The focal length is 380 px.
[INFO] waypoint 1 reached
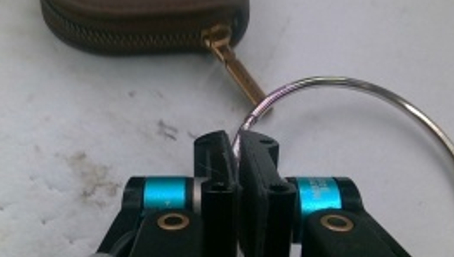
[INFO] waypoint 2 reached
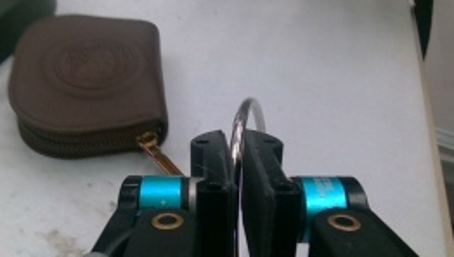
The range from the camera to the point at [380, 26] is 0.35 m.
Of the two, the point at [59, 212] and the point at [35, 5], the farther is the point at [35, 5].
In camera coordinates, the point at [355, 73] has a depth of 0.29 m.
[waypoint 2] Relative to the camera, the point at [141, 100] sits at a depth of 0.20 m.
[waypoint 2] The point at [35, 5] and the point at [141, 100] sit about 0.13 m from each other.
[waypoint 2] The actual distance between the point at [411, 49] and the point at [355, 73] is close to 0.07 m.
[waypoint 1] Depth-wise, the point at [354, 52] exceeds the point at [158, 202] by 0.08 m.
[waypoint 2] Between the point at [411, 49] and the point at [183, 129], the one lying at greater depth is the point at [411, 49].
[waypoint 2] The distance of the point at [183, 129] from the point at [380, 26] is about 0.22 m.
